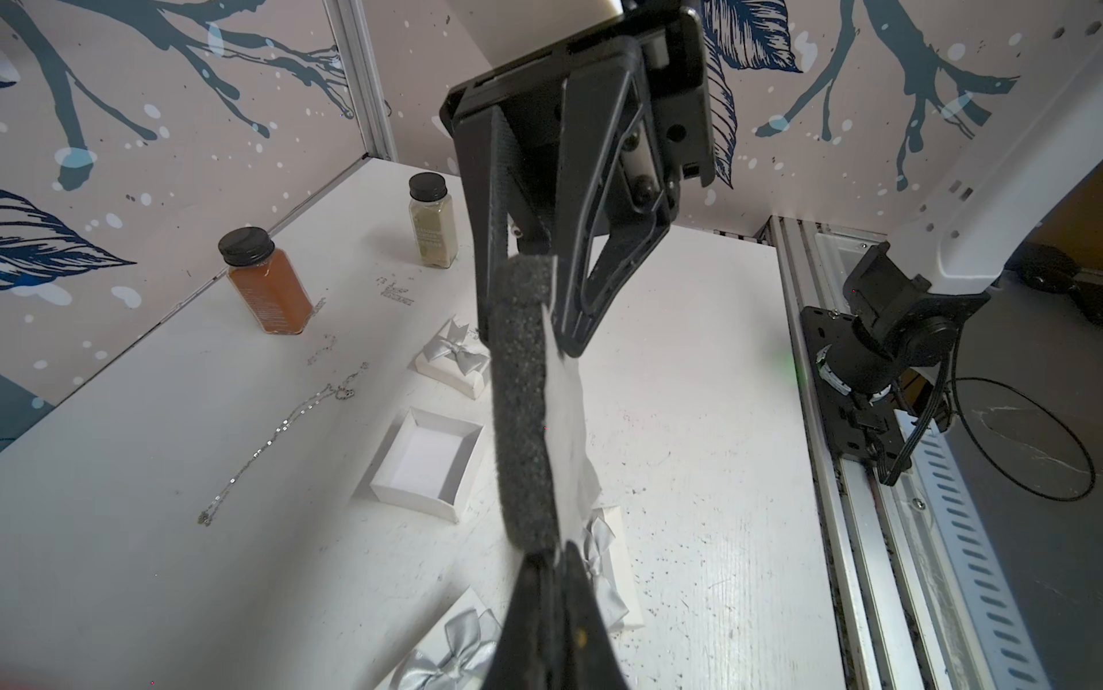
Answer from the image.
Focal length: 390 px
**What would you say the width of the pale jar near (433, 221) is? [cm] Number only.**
5.1

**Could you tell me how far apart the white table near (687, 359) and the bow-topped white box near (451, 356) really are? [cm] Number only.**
26.6

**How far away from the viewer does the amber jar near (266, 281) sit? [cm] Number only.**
38.2

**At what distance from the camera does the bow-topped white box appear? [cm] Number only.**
40.5

